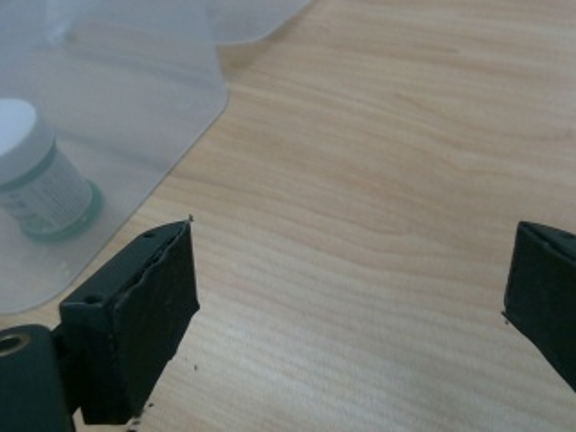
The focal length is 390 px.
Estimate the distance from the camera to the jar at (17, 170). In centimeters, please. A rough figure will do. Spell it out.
fifteen centimetres
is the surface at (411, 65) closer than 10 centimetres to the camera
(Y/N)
N
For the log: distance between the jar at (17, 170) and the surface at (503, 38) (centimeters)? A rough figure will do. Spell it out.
twenty-nine centimetres
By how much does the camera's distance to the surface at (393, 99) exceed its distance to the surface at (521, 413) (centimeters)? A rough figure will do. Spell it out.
ten centimetres
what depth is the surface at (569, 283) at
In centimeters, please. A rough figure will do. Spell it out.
seven centimetres
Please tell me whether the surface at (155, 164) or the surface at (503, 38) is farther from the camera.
the surface at (503, 38)
